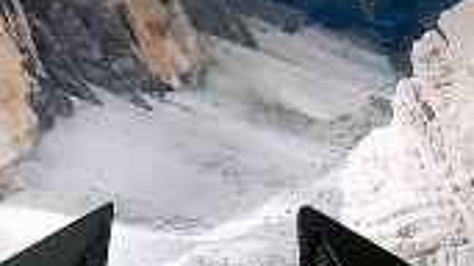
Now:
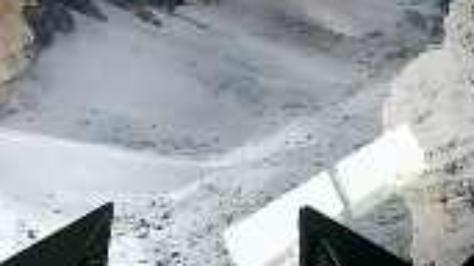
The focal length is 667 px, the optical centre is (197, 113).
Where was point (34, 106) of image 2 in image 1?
[38, 185]
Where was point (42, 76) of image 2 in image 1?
[46, 157]
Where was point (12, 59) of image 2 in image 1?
[18, 141]
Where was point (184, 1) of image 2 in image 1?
[172, 88]
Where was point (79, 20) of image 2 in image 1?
[78, 106]
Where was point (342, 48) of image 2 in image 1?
[314, 130]
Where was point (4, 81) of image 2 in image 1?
[10, 162]
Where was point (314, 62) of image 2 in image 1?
[291, 143]
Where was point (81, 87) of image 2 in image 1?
[81, 166]
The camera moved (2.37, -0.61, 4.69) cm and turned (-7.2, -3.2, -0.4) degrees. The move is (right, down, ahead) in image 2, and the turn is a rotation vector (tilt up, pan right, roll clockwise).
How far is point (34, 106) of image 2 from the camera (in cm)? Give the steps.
Same point in image 1: (38, 185)
Lens distortion: small
Without the rotation = (38, 185) rotated by (7.2, 3.2, 0.4) degrees = (77, 100)
Parallax in x = 77 - 34 = 43 px
Pixels from centre = 77 - 197 = -120 px
Depth = (focal length * move right - pixels from centre * move ahead) / parallax = (667 * 2.37 - (-120) * 4.69) / 43 = (1580.79 - (-562.8)) / 43 = 2143.59 / 43 = 49.9 cm
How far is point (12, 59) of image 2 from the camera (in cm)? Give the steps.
Same point in image 1: (18, 141)
Lens distortion: small
Without the rotation = (18, 141) rotated by (7.2, 3.2, 0.4) degrees = (57, 56)
Parallax in x = 57 - 12 = 45 px
Pixels from centre = 57 - 197 = -140 px
Depth = (focal length * move right - pixels from centre * move ahead) / parallax = (667 * 2.37 - (-140) * 4.69) / 45 = (1580.79 - (-656.6)) / 45 = 2237.39 / 45 = 49.7 cm
